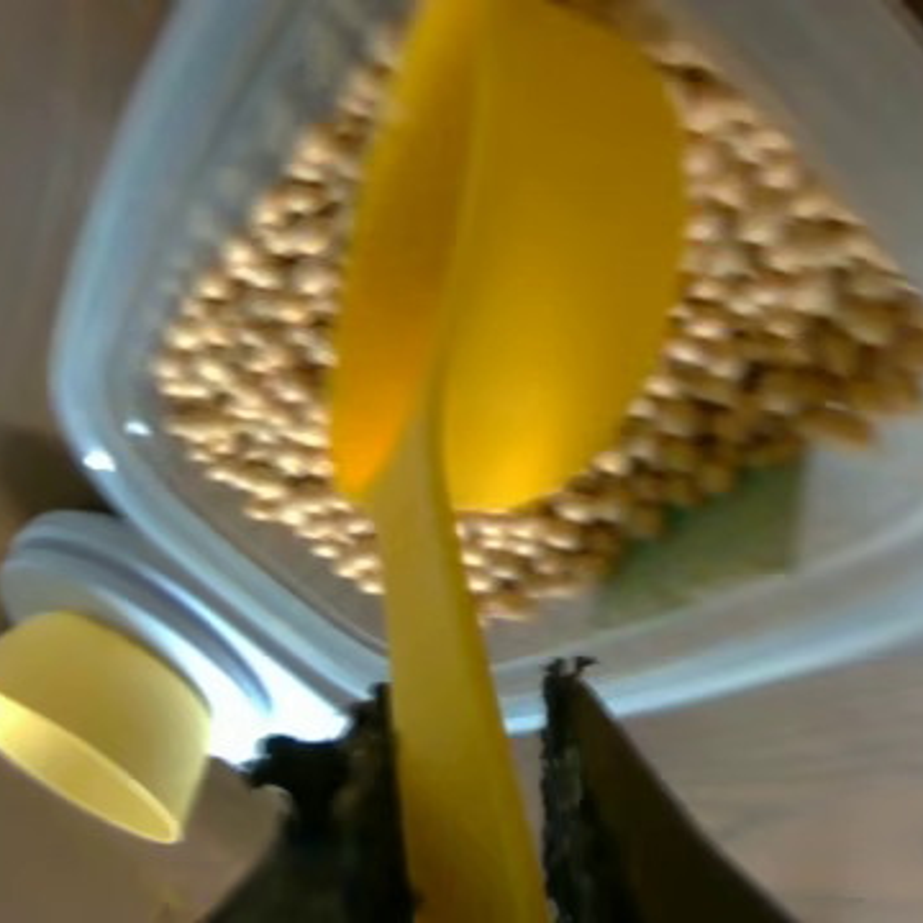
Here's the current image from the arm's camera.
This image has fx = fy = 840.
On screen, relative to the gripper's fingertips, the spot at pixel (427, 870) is lower.
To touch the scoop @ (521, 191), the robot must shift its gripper 1 cm to the right, 6 cm up and 4 cm forward.
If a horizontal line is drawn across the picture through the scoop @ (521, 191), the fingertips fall below it.
